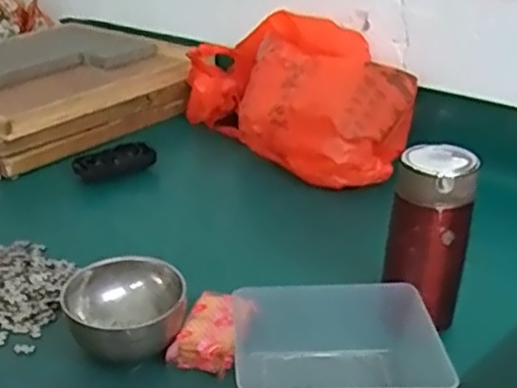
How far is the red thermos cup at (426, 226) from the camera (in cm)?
58.5
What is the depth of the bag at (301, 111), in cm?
92.7
